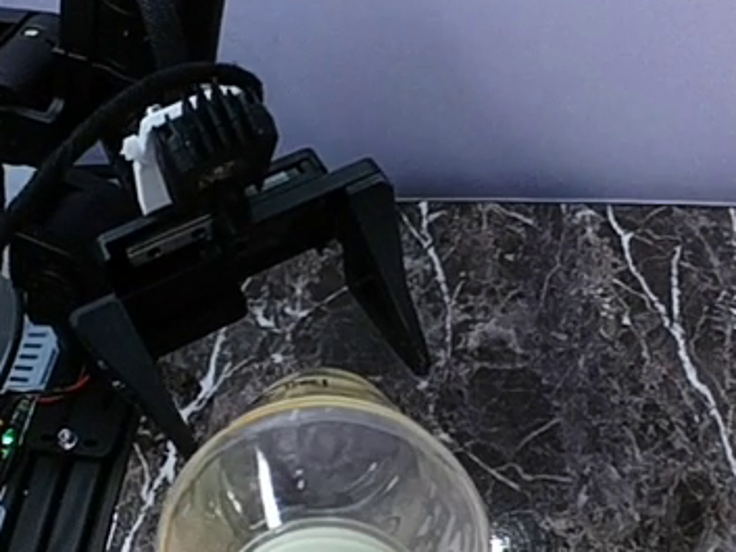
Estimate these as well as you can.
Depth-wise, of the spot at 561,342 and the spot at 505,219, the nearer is the spot at 561,342.
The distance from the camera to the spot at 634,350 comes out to 49.1 cm.
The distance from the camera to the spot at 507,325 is 51.3 cm.
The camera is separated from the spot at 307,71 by 56.7 cm.
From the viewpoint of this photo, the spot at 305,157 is 29.3 cm away.
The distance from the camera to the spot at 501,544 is 40.2 cm.
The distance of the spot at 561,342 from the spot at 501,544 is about 16.0 cm.
